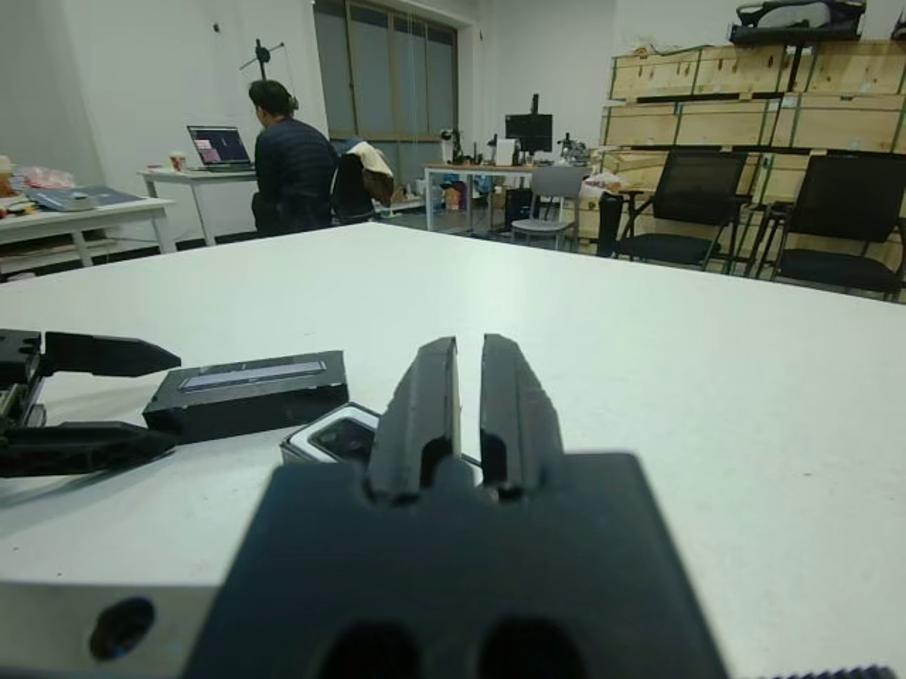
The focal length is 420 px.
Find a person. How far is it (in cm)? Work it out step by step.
Position in the image: (295, 173)
Edge pixels: (255, 158), (337, 156)
Apparent span = √((337 - 255)² + (158 - 156)²) = 82 px
Physical span ≈ 41.9 cm
Distance from the camera = focal length × physical span / apparent span = 420 × 41.9 / 82 = 214.6 cm
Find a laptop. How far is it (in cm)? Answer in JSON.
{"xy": [224, 146], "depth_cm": 287.2}
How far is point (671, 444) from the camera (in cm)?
25.4
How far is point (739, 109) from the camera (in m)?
2.44
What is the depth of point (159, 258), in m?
0.65
